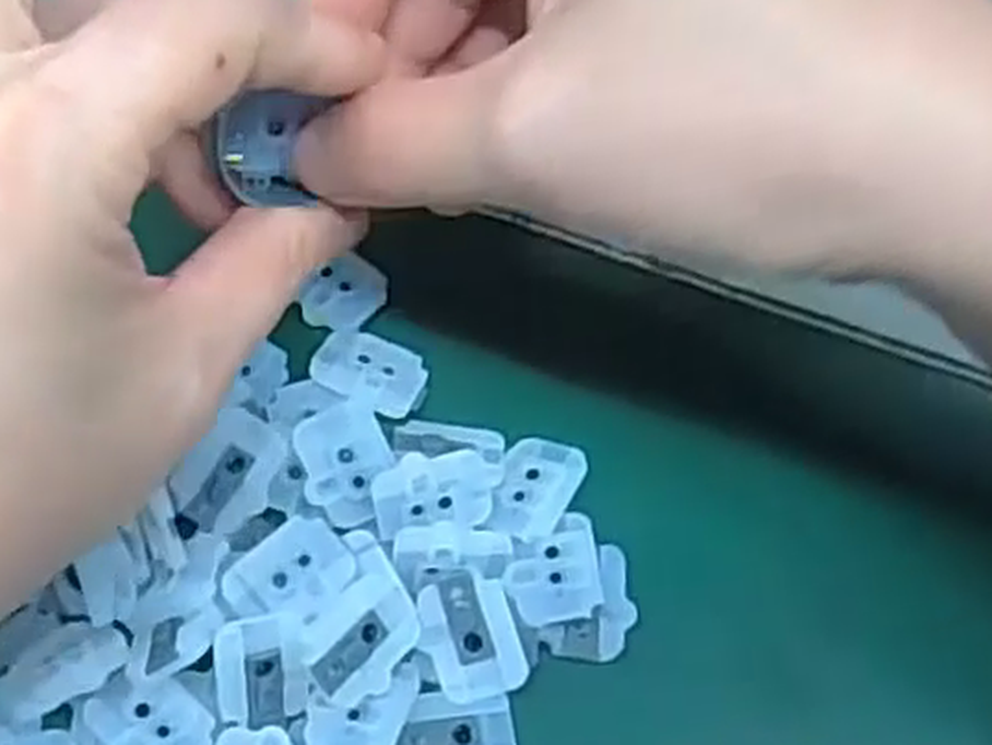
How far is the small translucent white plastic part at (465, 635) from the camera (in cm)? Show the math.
Edges: (444, 570), (487, 697)
Physical size ≈ 2.4 cm
Apparent size = √((487 - 444)² + (697 - 570)²) = 134 px
Focal length ≈ 1250 px
Depth = focal length · physical size / apparent size = 1250 · 2.4 / 134 = 22.4 cm
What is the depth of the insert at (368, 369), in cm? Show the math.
Edges: (320, 345), (421, 396)
Physical size ≈ 2.2 cm
Apparent size = √((421 - 320)² + (396 - 345)²) = 113 px
Depth = focal length · physical size / apparent size = 1250 · 2.2 / 113 = 24.3 cm
